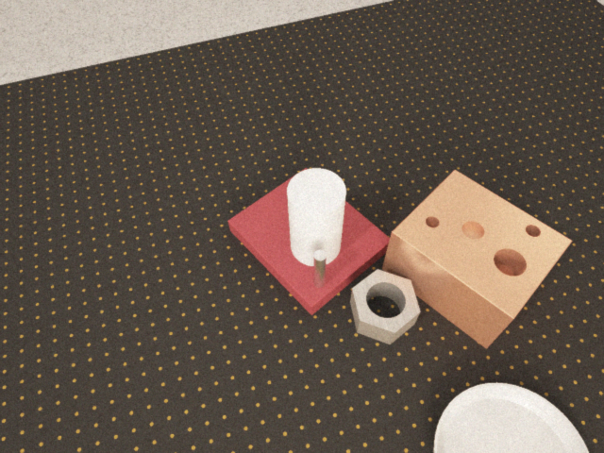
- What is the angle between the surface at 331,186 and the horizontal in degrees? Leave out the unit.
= 0
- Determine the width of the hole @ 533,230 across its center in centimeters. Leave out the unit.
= 0.9
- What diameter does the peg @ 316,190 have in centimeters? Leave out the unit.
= 3.5
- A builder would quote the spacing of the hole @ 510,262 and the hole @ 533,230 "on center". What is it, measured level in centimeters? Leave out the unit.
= 3.0
